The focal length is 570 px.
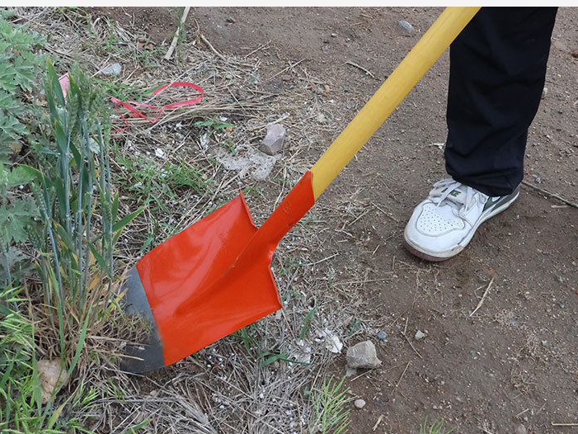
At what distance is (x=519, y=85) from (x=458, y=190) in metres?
0.41

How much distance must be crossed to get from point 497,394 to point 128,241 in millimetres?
1146

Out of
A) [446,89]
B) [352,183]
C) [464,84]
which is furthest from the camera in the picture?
[446,89]

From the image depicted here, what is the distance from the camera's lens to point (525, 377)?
1.62 m

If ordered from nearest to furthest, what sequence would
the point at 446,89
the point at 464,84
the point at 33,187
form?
the point at 33,187
the point at 464,84
the point at 446,89

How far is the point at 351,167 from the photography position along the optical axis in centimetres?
216

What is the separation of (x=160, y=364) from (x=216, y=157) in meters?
0.87

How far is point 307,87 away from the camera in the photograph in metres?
2.41

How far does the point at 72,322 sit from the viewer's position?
1346 millimetres

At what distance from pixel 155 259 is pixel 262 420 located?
1.64 ft

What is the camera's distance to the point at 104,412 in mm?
1353

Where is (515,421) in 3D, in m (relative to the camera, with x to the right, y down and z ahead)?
(0.61, 0.55, 1.53)

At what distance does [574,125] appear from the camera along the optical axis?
244 centimetres

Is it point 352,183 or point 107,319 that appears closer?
point 107,319

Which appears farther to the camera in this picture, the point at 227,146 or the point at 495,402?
the point at 227,146

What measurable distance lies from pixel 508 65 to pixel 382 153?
66 cm

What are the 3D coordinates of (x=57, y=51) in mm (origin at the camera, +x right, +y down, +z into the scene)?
(-874, -624, 2186)

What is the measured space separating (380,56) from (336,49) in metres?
0.20

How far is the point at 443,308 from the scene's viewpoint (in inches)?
69.2

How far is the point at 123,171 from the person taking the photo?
1893mm

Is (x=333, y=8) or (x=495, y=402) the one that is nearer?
(x=495, y=402)

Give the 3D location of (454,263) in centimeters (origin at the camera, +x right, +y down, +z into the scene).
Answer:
(55, 15, 189)

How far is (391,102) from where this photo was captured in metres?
1.33
